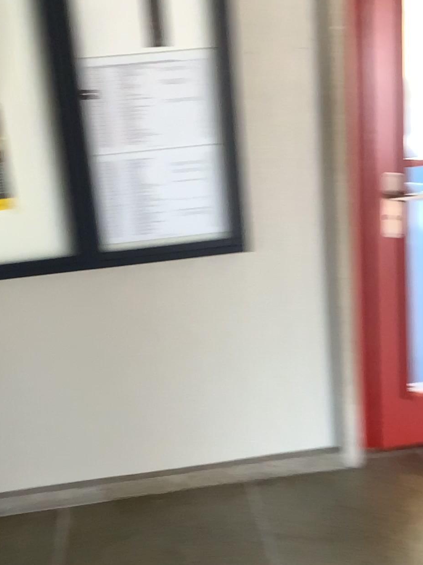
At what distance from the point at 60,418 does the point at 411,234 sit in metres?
1.42

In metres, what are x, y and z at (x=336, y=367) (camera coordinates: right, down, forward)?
(0.46, 0.31, 2.71)

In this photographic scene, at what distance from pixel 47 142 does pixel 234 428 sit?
123 centimetres

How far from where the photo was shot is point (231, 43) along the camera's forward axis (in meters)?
2.30

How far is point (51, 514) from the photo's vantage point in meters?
2.61

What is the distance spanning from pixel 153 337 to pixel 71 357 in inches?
11.6

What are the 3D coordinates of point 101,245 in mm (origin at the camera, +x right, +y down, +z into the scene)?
(-371, -127, 2450)

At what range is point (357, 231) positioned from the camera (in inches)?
100

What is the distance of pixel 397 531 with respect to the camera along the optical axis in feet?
7.81

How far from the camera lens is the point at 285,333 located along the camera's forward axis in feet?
8.60

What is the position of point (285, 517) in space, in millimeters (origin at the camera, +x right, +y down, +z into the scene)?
(251, 794, 2495)

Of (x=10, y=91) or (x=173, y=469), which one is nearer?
(x=10, y=91)

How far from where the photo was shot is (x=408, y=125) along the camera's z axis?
246 cm

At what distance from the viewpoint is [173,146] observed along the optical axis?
2379 mm

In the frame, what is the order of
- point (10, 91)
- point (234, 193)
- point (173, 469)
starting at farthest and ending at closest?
1. point (173, 469)
2. point (234, 193)
3. point (10, 91)

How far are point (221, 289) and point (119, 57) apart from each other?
2.79 ft

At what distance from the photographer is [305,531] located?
2414 millimetres

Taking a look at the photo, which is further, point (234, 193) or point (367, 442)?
point (367, 442)

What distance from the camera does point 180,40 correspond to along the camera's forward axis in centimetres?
228

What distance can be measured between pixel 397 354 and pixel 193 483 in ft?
2.92

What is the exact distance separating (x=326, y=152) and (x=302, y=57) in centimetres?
33

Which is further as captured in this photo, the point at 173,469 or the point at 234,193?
the point at 173,469

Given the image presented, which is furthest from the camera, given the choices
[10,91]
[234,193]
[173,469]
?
[173,469]
